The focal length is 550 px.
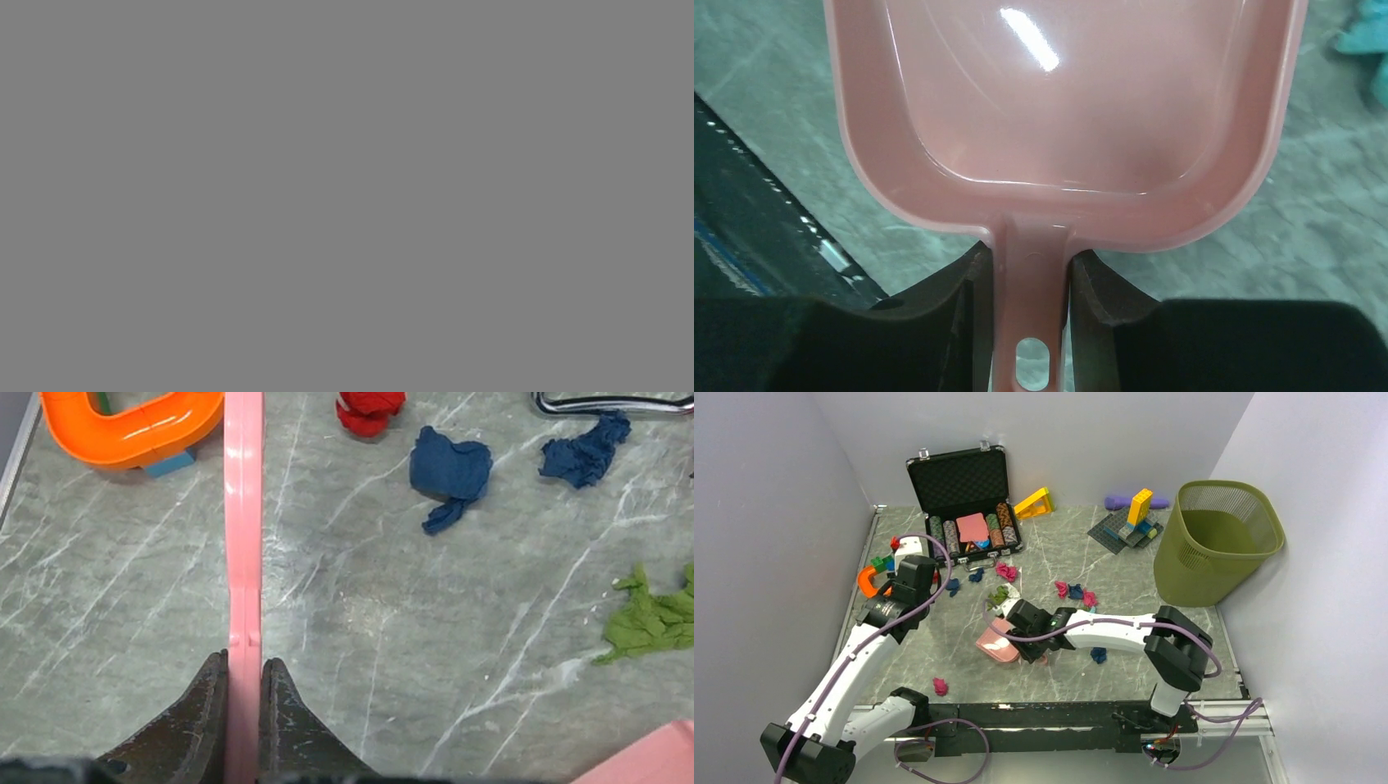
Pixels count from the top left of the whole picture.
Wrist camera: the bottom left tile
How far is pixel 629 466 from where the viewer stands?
0.358 m

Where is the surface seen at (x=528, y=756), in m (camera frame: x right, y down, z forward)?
(0.106, 0.100, 0.337)

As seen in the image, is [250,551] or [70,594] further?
[70,594]

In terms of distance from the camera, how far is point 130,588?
358mm

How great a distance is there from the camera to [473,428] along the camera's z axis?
1.196 feet

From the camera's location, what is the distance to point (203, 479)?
366mm

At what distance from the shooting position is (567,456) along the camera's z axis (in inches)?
13.36

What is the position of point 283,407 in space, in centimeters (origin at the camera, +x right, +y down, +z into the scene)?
(-4.4, -12.3, 37.1)

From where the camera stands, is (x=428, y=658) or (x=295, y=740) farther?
(x=428, y=658)

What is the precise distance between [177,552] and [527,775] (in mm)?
259

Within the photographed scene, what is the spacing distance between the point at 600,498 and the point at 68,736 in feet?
1.229

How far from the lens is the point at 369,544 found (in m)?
0.357

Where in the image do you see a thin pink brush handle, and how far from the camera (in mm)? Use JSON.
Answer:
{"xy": [244, 487], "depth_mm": 117}

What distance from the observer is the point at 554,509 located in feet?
1.169

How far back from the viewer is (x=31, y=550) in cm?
36.4

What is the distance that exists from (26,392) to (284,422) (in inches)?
8.39

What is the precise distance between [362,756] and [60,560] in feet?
0.806

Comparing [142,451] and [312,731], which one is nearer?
[312,731]
